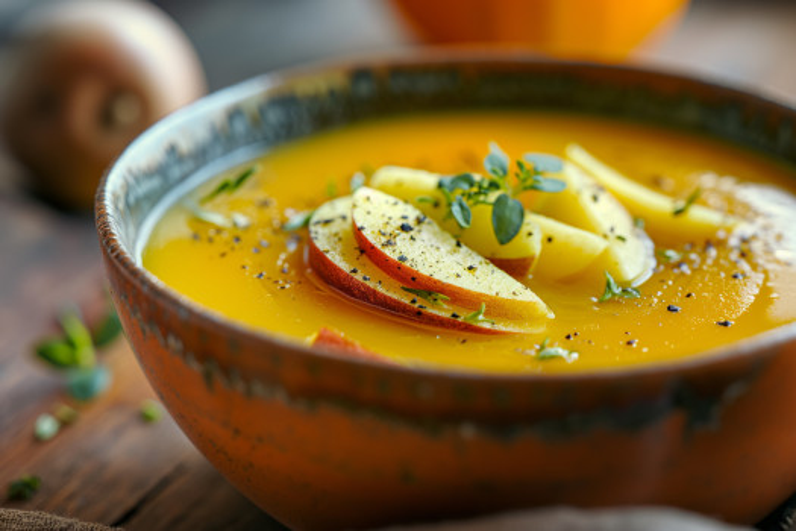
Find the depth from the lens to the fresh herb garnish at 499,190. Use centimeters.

31

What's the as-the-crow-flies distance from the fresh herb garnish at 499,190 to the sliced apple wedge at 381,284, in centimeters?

3

